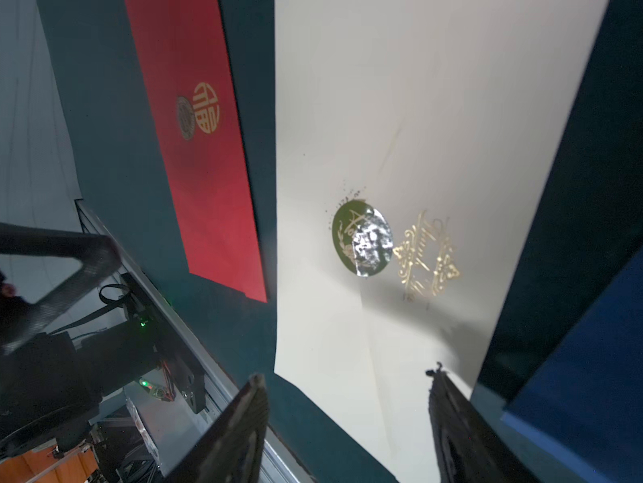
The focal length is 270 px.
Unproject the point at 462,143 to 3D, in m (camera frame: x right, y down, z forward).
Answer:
(0.042, -0.027, 0.077)

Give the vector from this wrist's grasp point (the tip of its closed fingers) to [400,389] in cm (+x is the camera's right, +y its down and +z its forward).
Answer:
(2.7, 1.2, 2.3)

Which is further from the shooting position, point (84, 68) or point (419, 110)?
point (84, 68)

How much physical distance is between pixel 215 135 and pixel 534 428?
0.630 ft

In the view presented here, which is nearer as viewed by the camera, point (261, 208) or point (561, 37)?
point (561, 37)

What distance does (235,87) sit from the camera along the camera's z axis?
14.1 centimetres

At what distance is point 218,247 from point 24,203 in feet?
1.44

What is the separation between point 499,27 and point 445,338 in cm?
9.0

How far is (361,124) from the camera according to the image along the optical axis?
9.7cm

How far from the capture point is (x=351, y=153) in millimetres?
103

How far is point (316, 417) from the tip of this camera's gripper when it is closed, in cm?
9.2

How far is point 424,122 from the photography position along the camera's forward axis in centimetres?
8.2

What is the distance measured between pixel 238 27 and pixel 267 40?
0.072 feet

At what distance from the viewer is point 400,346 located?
0.11 m

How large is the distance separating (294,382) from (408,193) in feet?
0.46

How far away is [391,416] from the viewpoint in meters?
0.13

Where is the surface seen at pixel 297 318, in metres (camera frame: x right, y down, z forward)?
(-0.013, 0.041, 0.156)

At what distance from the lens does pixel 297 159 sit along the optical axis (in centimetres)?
12.4

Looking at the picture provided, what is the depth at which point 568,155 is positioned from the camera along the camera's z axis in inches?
2.44

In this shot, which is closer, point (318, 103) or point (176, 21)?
point (318, 103)

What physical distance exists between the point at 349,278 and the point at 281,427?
0.478ft

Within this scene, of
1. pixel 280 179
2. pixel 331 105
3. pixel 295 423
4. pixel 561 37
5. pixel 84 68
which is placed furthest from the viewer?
pixel 84 68

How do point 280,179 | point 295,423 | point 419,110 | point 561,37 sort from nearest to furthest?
1. point 561,37
2. point 419,110
3. point 280,179
4. point 295,423

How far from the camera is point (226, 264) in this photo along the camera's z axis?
0.20m

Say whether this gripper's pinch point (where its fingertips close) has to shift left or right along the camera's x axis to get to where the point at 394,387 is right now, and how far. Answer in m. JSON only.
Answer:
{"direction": "right", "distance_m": 0.025}

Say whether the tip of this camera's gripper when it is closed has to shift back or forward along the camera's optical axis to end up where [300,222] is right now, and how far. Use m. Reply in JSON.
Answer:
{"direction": "forward", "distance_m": 0.038}

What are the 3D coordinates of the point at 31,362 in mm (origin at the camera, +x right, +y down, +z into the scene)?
(-244, 95, 252)
